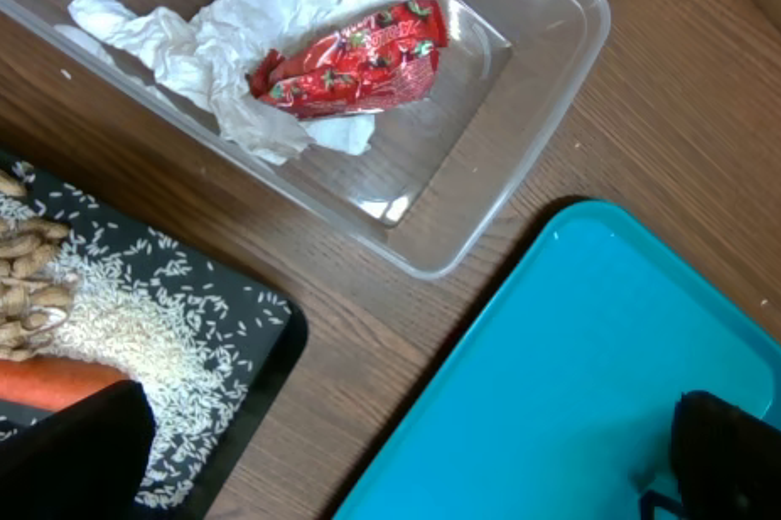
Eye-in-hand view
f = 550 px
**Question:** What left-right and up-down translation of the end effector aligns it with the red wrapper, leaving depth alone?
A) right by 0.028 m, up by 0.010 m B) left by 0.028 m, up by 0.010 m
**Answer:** B

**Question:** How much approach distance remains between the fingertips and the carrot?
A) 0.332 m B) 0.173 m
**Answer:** B

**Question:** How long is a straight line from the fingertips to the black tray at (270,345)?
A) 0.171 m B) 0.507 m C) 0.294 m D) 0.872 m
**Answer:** C

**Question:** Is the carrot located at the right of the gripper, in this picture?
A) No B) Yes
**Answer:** A

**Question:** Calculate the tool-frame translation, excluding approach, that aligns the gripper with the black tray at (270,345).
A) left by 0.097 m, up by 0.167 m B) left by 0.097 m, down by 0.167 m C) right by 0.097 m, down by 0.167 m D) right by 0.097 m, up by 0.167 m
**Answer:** B

